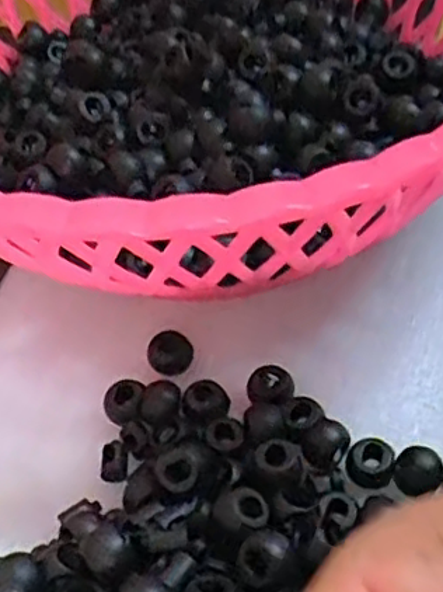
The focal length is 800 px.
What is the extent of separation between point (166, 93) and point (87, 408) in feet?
0.438

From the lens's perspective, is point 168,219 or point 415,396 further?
point 415,396

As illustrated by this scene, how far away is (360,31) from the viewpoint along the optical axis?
0.377 metres

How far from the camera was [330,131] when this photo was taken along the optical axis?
0.320 metres

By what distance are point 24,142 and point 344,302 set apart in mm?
161

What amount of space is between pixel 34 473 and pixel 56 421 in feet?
0.072

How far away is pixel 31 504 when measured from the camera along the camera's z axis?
287 millimetres

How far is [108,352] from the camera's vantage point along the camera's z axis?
0.319 metres

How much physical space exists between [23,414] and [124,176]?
4.02 inches

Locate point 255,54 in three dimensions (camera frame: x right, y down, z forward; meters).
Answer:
(0.015, -0.105, 0.354)

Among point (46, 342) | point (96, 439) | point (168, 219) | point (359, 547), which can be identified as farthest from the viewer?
point (46, 342)

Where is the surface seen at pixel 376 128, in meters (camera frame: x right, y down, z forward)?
(0.063, -0.067, 0.324)

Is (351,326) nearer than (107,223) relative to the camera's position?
No

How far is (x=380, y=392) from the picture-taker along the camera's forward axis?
0.304 metres

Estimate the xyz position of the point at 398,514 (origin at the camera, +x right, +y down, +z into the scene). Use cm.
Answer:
(3.8, 4.6, 16.6)

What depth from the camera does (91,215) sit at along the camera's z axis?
228mm

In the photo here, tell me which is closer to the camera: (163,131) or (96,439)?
(96,439)

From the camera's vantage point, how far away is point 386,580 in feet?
0.498

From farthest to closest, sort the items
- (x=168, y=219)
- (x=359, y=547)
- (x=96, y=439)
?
(x=96, y=439) → (x=168, y=219) → (x=359, y=547)

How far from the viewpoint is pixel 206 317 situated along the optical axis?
32.3 cm

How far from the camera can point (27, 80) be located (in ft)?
1.257

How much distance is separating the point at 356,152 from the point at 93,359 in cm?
13.3

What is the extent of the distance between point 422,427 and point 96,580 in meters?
0.132
